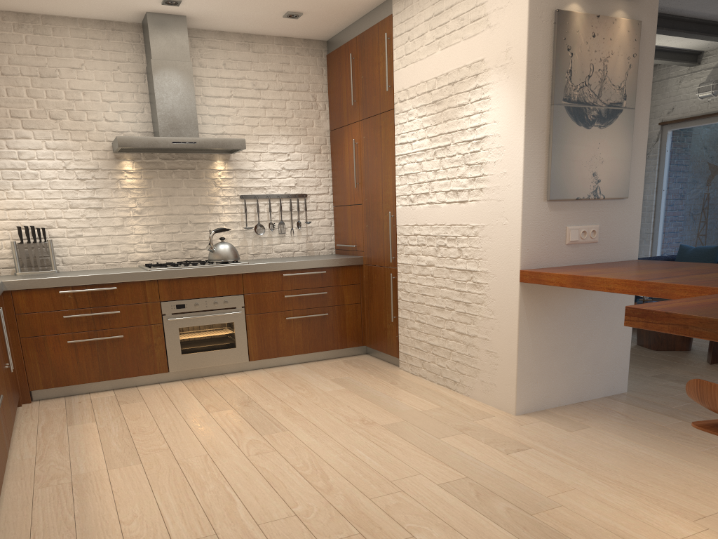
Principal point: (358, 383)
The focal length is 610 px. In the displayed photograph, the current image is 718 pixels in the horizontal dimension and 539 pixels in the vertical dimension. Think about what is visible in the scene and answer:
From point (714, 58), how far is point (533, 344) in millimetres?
5905

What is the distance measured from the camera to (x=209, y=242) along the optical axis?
5.03m

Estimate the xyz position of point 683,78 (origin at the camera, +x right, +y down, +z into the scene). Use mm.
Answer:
(4067, -3825, 7666)

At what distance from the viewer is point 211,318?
5.05 m

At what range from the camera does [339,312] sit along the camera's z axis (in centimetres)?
554

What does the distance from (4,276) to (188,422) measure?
2.10 meters

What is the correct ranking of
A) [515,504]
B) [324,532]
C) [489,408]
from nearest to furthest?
[324,532] < [515,504] < [489,408]

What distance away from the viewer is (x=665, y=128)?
8014 mm

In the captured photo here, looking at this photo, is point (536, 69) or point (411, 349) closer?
point (536, 69)

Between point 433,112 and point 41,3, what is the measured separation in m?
2.92

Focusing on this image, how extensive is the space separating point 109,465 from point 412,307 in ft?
8.42

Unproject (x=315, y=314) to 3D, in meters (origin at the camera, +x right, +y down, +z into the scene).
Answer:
(-0.38, -0.62, 5.44)

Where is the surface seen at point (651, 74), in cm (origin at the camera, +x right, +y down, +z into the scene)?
(180, -191, 377)

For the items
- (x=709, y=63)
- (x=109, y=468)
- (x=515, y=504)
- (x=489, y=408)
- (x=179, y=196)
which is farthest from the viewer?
(x=709, y=63)

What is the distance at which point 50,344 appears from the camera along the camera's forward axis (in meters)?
4.56

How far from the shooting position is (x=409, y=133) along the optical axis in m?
4.52

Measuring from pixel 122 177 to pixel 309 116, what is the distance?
1.78 metres

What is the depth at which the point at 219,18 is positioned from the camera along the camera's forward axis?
4836 mm

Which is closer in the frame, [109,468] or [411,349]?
[109,468]

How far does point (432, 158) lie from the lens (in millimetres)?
4297

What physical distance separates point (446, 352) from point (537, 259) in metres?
1.05

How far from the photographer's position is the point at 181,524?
2651 mm

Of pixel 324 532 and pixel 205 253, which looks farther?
pixel 205 253
